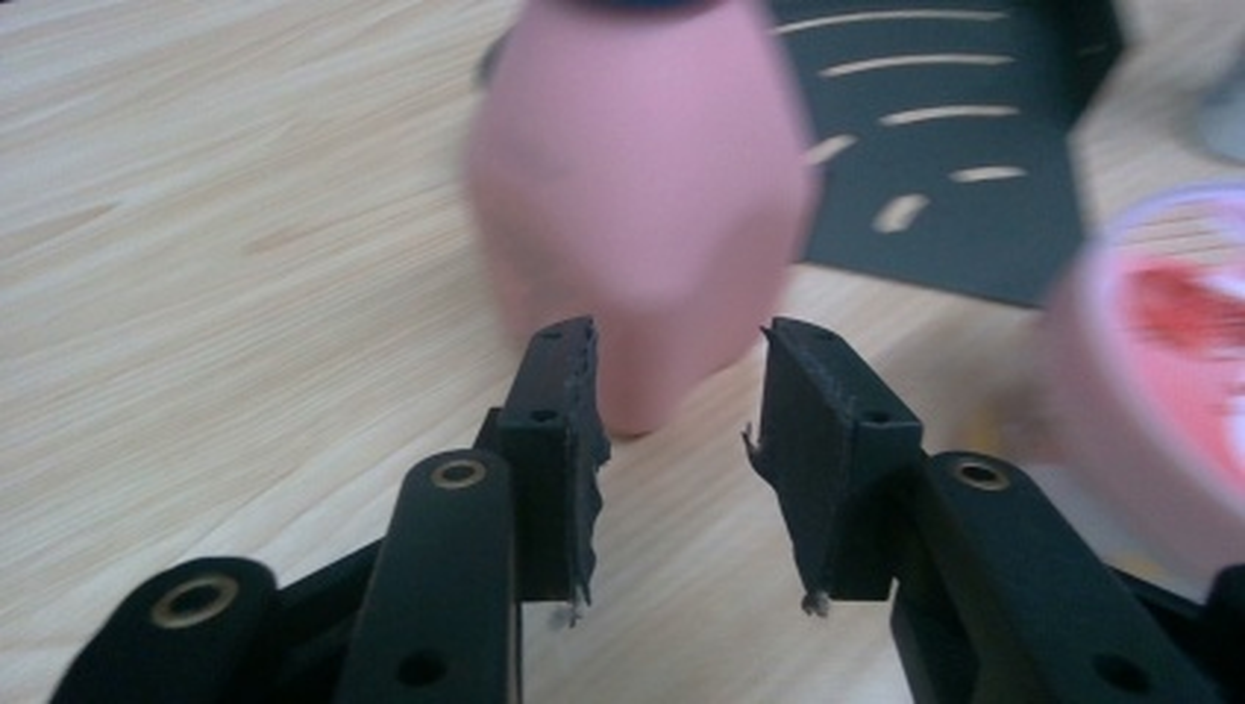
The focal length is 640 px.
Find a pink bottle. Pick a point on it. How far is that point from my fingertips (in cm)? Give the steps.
Where the fingertips would meet: pixel (677, 395), depth ~ 11.4 cm
Pink bottle: pixel (647, 189), depth ~ 12.1 cm
Forward = object depth - fingertip depth = 12.1 - 11.4 = 0.7 cm
Right of the fingertips ~ -0.5 cm
Down from the fingertips ~ -3.9 cm
Total distance = sqrt(forward**2 + right**2 + down**2) = sqrt(0.7**2 + (-0.5)**2 + (-3.9)**2) = 4.0 cm
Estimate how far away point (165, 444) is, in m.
0.18
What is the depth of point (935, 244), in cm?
22.6
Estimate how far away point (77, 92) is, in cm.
28.2
